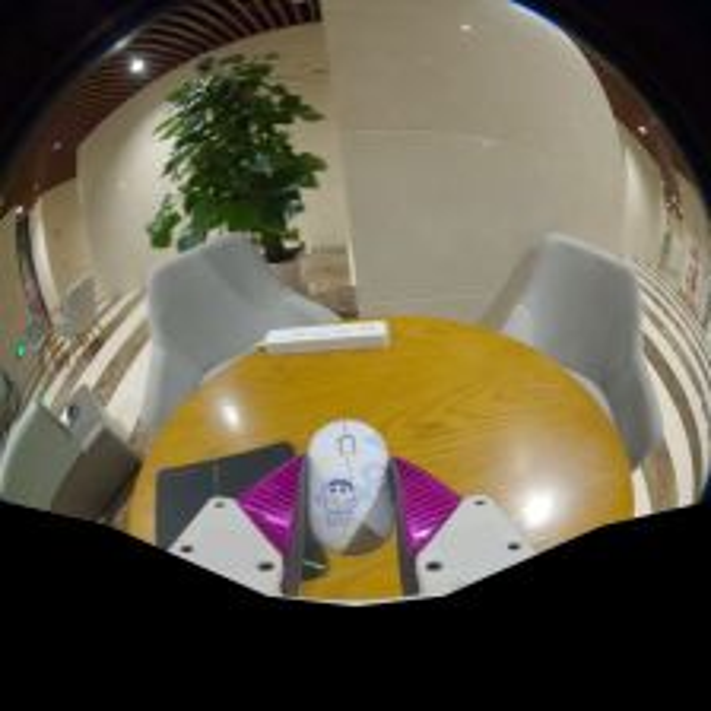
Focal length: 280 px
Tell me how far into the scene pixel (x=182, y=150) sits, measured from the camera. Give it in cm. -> 78.8 centimeters
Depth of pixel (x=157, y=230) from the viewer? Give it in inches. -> 42.7 inches
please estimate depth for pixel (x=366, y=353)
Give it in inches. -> 20.2 inches
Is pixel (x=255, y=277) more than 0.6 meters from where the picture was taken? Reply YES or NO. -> YES
